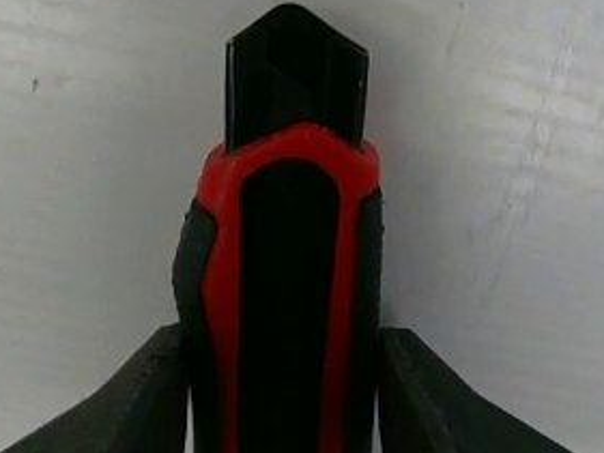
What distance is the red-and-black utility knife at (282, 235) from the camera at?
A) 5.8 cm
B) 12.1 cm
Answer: B)
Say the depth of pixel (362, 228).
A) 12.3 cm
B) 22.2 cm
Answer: A)
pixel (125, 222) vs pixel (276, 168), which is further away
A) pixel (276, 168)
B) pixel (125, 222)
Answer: B)
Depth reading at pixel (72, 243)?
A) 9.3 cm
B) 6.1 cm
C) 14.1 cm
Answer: C)
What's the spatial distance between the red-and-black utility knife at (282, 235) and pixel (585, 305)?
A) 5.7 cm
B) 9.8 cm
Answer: A)
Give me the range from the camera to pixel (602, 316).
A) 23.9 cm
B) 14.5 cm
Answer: B)
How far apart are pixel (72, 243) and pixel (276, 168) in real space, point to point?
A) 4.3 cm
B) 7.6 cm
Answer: A)
